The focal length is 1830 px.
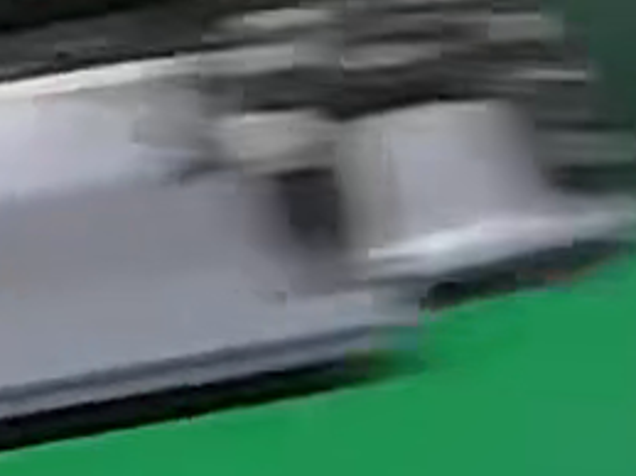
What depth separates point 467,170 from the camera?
26.35 inches

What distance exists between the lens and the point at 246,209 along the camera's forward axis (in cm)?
67.4

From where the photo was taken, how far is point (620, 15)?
92.9cm

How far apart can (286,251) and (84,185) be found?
0.261 feet

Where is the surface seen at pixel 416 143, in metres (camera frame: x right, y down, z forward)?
(0.036, -0.035, 0.678)

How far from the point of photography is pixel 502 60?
0.69 m

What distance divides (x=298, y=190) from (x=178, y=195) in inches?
1.76

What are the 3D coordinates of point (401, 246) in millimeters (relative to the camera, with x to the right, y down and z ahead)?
(30, 3, 659)

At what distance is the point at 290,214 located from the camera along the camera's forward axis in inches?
26.45

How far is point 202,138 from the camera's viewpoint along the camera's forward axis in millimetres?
687

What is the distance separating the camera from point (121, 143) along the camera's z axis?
2.248 ft

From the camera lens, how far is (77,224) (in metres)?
0.67

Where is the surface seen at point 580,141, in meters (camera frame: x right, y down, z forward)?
(0.094, -0.035, 0.665)

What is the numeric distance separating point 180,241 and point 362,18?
0.383 ft

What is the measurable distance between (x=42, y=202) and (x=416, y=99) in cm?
14.5

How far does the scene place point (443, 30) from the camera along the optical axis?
0.70 m

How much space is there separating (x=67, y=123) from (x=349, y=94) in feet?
0.35

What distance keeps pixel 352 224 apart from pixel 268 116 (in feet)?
0.18
